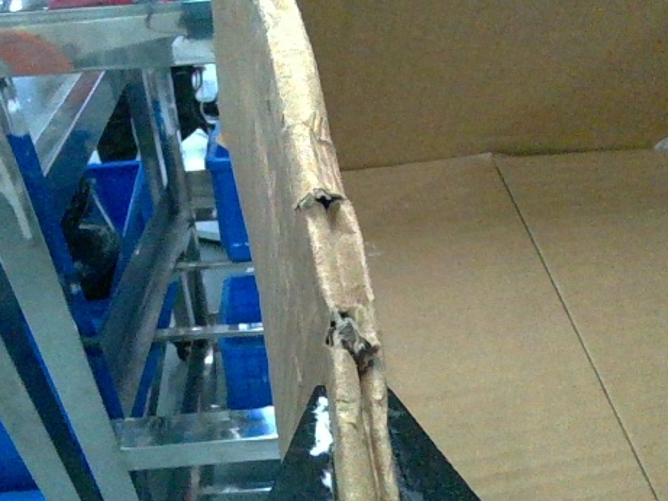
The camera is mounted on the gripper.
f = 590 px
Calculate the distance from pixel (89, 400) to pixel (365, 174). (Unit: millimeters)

305

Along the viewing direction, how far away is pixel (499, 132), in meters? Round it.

0.35

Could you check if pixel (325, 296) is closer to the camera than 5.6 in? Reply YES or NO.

YES

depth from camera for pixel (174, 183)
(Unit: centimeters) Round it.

107

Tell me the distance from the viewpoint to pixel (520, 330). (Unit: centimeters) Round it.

30

